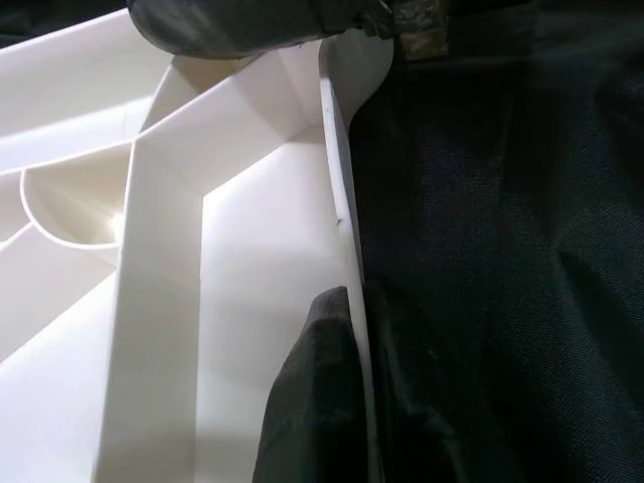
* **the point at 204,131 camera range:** 13.1 centimeters
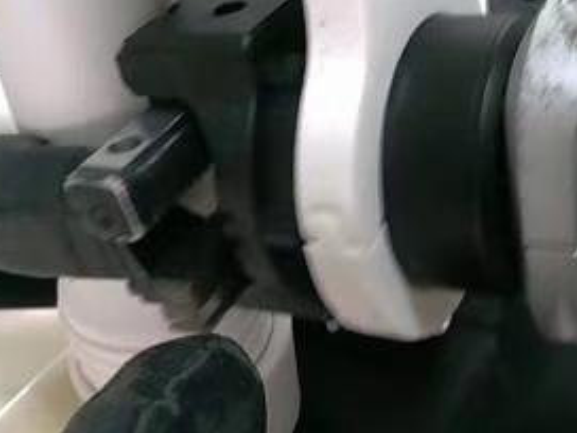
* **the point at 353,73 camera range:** 12.5 centimeters
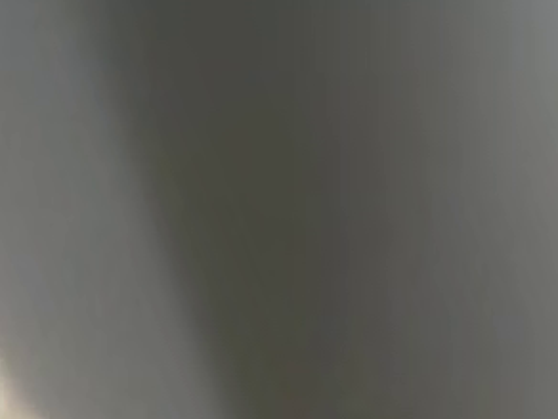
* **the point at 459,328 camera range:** 4.8 centimeters
